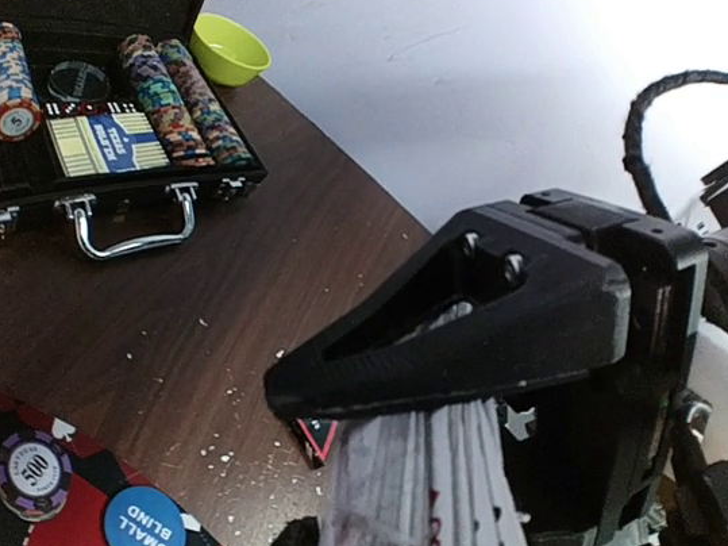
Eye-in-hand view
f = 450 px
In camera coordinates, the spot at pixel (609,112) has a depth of 56 centimeters.
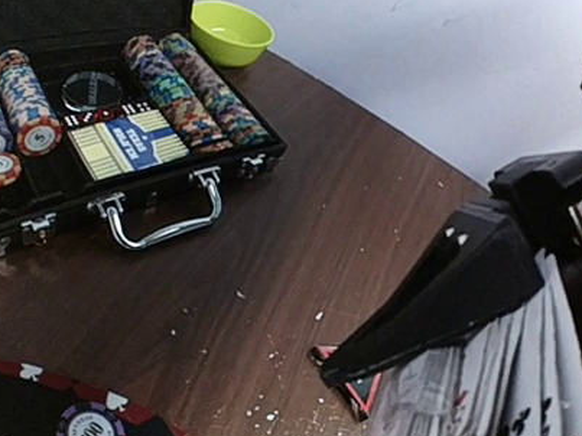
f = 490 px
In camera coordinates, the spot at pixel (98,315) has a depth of 32 centimeters.
